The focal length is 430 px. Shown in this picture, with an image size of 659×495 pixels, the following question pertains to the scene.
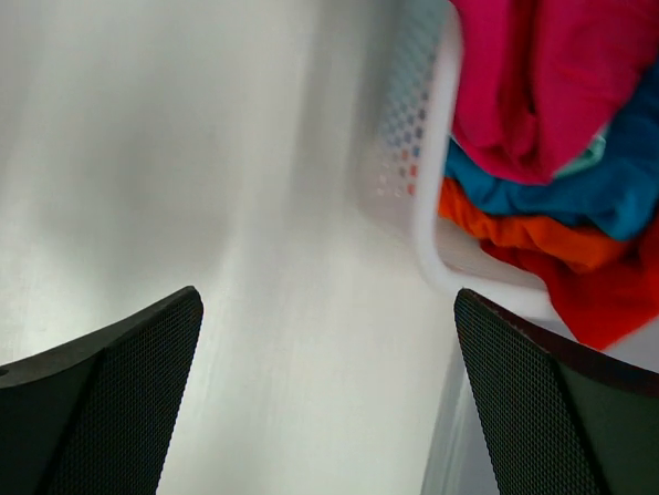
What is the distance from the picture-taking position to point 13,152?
21.0 centimetres

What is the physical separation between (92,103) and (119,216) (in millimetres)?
60

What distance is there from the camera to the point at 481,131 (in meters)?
0.24

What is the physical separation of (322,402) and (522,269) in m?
0.18

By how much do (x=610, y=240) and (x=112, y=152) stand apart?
28.7cm

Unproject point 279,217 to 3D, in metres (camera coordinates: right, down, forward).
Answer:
(-0.032, -0.019, 0.281)

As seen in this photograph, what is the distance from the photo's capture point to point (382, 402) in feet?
1.11

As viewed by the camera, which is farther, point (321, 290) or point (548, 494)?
point (321, 290)

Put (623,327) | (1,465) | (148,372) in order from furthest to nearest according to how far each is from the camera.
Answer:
(623,327) → (148,372) → (1,465)

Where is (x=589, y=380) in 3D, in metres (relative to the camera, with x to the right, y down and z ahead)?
(0.045, 0.023, 0.075)

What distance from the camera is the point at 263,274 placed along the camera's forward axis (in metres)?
0.28

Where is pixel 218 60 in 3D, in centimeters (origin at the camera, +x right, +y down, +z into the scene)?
(-6.5, -10.9, 25.2)

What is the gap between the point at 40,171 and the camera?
0.707ft

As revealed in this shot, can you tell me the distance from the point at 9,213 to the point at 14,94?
0.187 ft

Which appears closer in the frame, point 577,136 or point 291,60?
point 577,136

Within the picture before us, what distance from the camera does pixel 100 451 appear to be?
0.09 metres

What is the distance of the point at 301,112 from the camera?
280mm

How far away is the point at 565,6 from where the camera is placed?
203mm

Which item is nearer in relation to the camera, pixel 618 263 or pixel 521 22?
pixel 521 22

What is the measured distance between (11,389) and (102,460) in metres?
0.03

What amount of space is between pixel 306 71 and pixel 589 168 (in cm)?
18.9

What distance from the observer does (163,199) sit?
9.65 inches

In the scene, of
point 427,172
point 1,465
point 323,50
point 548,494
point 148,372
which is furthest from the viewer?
point 323,50
